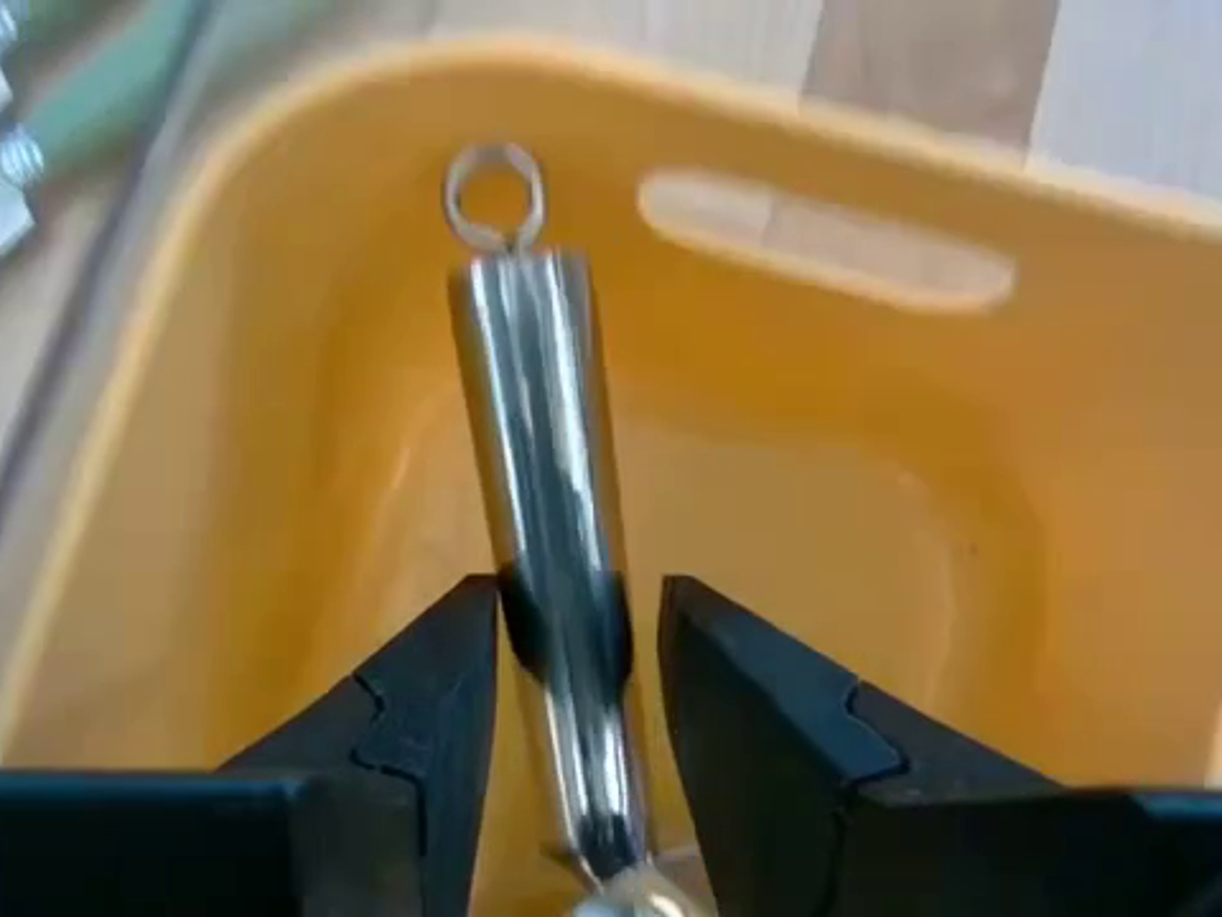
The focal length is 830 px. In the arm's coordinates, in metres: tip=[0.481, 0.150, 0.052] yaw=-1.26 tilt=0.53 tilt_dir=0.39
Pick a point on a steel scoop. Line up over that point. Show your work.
Steel scoop: pixel (538, 419)
Where the gripper would land: (575, 610)
Offset right in the image ≈ -0.004 m
Offset up in the image ≈ 0.022 m
Image right, in the arm's axes = (cos(yaw), sin(yaw)) = (cos(-1.26), sin(-1.26)) = (0.306, -0.952)
Image up, in the arm's axes = (-sin(yaw), cos(yaw)) = (0.952, 0.306)
Move = offset right × image right + offset up × image up = -0.004 × (0.306, -0.952) + 0.022 × (0.952, 0.306) = (0.020, 0.011) m
Target = tip + move = (0.481, 0.150) + (0.020, 0.011) = (0.501, 0.161) m
Length of the move = √(0.020² + 0.011²) = 0.023 m
Lined up to begin with (within 0.02 m)? 0.023 ≥ 0.02, so no
